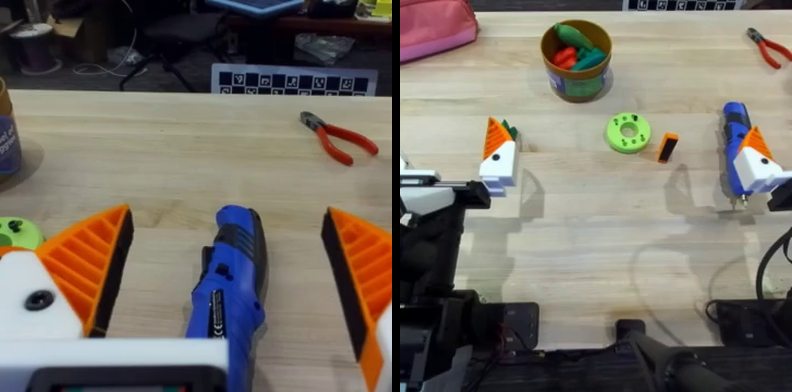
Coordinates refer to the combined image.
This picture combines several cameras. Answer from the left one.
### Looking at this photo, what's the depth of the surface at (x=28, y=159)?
20.3 inches.

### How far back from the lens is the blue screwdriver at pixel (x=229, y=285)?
11.8 inches.

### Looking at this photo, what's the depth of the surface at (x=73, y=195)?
17.9 inches.

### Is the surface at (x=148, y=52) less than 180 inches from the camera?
Yes.

